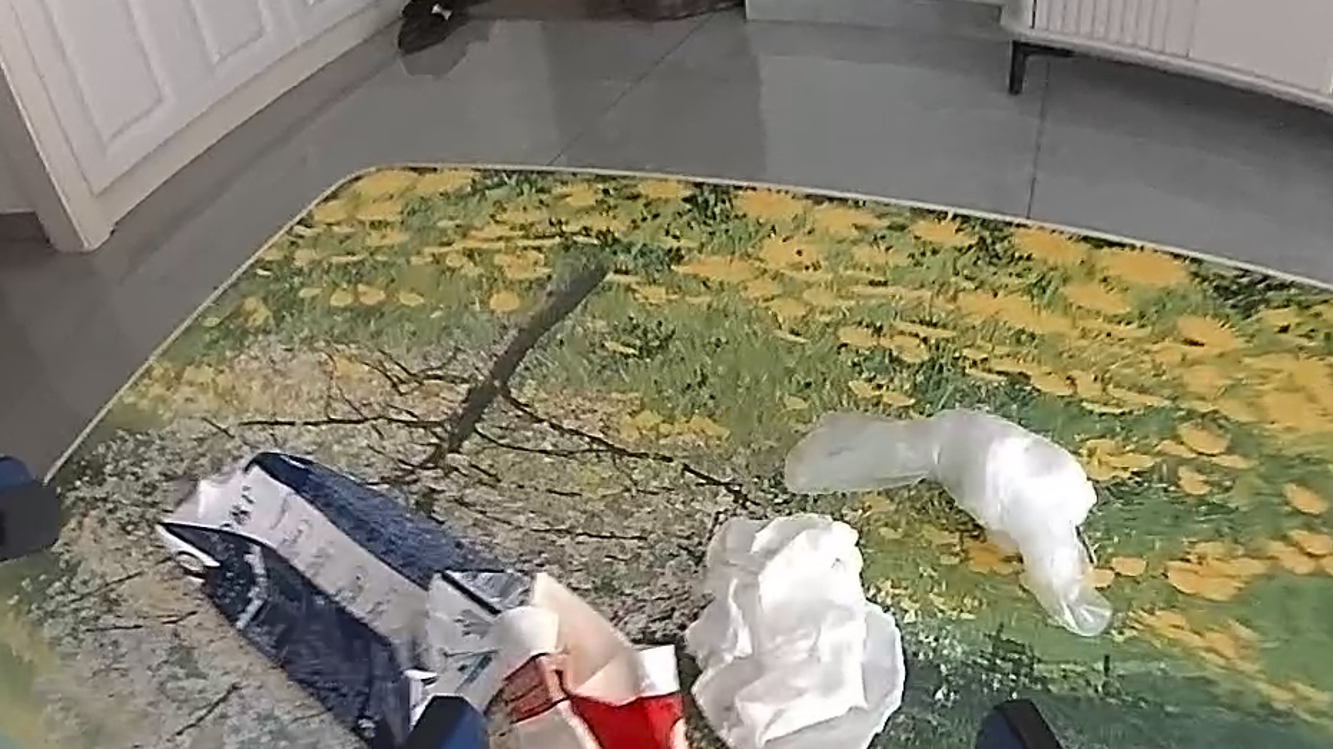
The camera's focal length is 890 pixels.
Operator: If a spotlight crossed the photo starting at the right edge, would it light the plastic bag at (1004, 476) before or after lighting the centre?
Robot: before
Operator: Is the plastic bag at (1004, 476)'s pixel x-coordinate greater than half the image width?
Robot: yes
